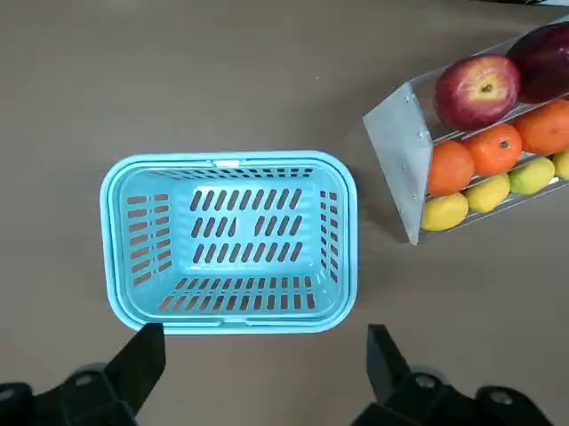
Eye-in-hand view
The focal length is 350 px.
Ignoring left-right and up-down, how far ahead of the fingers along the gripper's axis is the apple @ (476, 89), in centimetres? Around 20.9 centimetres.
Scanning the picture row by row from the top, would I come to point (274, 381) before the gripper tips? No.
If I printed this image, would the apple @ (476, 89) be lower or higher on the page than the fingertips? Higher.
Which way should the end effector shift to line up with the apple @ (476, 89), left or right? Right.
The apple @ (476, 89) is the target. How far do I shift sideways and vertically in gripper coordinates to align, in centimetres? 19.5 centimetres right, then 15.4 centimetres up.
